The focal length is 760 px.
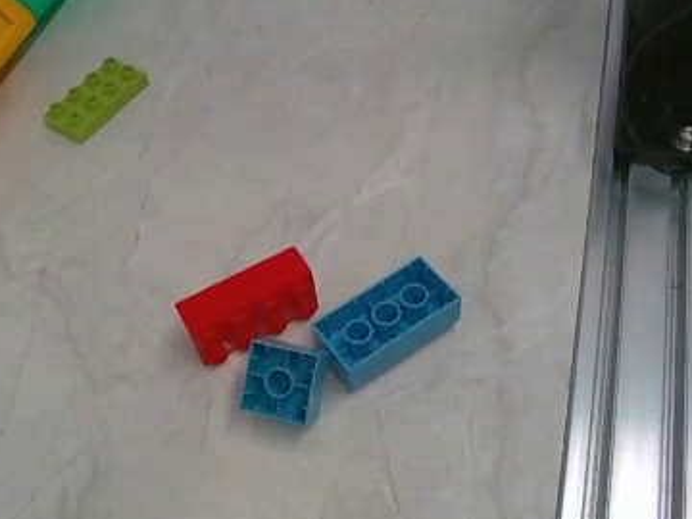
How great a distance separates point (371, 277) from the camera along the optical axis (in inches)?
15.19

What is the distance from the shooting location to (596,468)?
1.043ft

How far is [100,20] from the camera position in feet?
1.775

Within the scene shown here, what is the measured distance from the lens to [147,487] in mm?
326

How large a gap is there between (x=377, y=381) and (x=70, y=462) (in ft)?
0.479

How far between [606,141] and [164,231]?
0.829 feet

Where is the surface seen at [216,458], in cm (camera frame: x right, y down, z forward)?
(-5.8, 8.9, 33.2)

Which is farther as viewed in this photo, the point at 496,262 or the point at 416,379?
the point at 496,262

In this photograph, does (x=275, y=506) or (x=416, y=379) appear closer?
(x=275, y=506)

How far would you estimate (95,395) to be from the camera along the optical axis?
14.04 inches

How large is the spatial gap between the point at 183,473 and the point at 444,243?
17.5cm

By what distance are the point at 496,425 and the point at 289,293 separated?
0.367 feet

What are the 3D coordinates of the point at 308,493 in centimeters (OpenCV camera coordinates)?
(-1.6, 10.1, 32.0)

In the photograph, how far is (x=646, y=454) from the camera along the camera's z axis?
0.319 meters

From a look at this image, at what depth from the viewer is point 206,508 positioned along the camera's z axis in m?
0.319

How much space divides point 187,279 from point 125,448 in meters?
0.096

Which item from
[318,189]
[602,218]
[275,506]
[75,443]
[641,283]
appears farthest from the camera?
[318,189]

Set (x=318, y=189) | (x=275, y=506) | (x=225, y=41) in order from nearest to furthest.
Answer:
(x=275, y=506), (x=318, y=189), (x=225, y=41)

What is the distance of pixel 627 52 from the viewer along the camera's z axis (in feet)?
1.520

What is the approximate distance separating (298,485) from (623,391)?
0.496 feet

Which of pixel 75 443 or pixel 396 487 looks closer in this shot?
pixel 396 487

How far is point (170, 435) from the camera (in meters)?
0.341

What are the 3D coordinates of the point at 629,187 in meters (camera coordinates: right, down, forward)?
(0.152, -0.038, 0.411)
